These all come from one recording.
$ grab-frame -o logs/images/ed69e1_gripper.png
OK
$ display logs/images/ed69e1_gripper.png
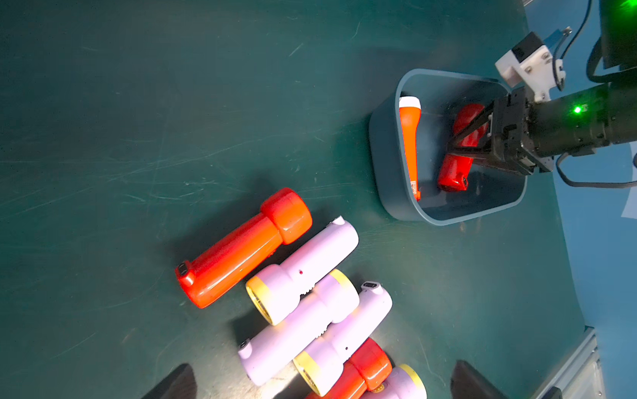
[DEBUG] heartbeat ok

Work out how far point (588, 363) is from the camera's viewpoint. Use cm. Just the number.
55
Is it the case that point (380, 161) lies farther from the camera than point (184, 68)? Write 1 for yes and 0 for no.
1
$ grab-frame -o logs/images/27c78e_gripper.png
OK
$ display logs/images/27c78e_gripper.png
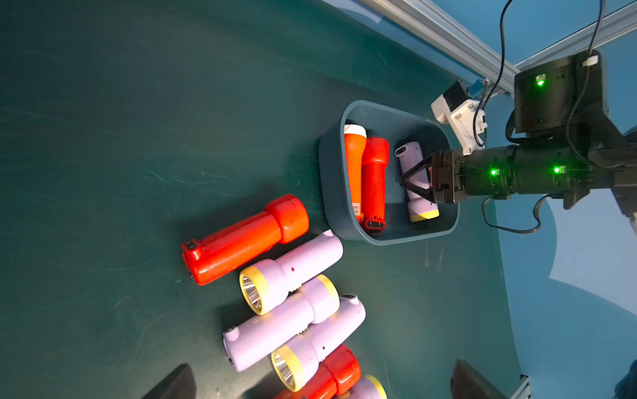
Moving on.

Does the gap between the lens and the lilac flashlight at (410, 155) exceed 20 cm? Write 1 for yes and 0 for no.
1
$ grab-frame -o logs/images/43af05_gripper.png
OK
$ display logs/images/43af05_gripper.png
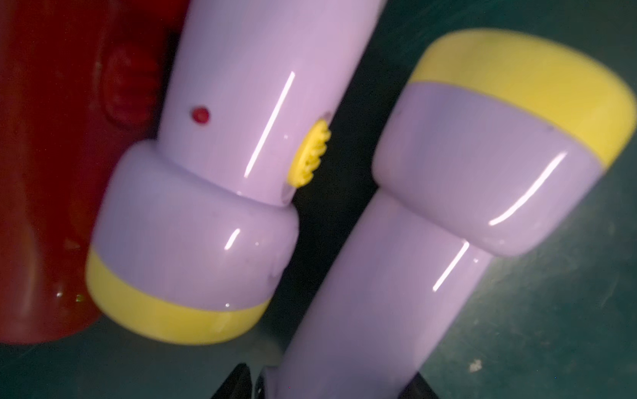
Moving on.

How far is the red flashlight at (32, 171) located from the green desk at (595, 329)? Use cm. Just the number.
20
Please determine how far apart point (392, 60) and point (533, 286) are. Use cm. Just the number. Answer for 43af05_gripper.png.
10
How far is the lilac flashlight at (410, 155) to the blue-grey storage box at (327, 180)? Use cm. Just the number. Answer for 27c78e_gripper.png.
18
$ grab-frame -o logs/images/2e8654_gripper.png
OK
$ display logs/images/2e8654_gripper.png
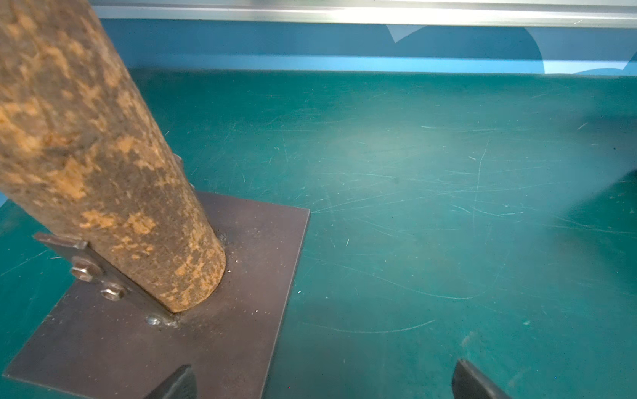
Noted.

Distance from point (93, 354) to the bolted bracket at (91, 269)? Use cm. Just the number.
8
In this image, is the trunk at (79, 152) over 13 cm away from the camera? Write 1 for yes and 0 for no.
0
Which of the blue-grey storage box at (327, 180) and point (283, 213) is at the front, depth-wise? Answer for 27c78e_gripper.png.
point (283, 213)
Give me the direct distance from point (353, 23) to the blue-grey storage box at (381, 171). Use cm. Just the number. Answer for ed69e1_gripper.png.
18
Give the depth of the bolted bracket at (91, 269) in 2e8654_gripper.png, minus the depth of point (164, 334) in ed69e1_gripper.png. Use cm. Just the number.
-11
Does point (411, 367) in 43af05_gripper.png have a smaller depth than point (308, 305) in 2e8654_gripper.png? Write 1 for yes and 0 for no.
1
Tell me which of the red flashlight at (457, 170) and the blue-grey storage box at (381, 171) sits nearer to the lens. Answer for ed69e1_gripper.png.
blue-grey storage box
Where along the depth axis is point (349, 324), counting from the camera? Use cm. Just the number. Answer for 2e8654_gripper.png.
15
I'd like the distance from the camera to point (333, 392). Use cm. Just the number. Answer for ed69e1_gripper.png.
25
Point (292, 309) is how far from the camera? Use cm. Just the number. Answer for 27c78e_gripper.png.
26
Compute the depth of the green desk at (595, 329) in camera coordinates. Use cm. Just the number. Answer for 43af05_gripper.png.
11
